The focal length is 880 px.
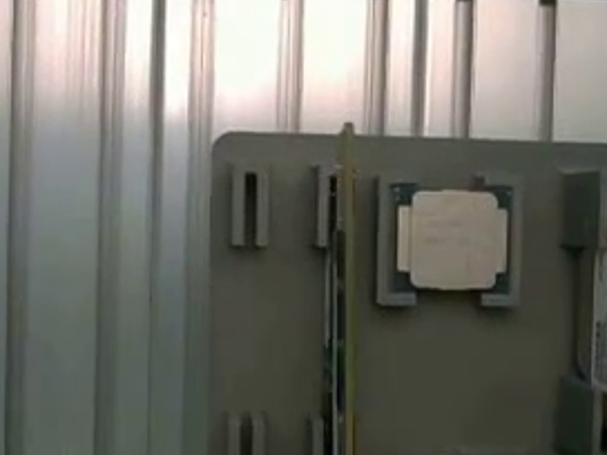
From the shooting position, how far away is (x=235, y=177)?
0.37m

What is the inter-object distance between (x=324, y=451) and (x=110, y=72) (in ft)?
0.64

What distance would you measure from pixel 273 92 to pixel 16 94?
11.5 centimetres

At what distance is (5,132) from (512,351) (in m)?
0.25

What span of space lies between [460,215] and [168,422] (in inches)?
6.32

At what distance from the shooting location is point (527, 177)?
0.41 meters

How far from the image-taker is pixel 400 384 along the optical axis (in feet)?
1.31

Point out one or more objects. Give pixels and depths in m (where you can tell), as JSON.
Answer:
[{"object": "square silver processor", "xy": [451, 239], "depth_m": 0.388}, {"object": "ram", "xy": [351, 299]}, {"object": "grey parts holder", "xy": [266, 364], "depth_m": 0.391}]

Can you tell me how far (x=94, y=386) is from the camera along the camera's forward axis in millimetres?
392

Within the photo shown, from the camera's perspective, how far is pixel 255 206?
1.245ft

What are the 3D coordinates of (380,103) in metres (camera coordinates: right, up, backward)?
(0.035, 0.057, -0.407)

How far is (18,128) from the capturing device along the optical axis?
0.39 metres

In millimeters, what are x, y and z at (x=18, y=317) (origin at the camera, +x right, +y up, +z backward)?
(-127, -40, -389)

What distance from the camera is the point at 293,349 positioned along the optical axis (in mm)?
392

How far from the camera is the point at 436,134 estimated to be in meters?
0.41
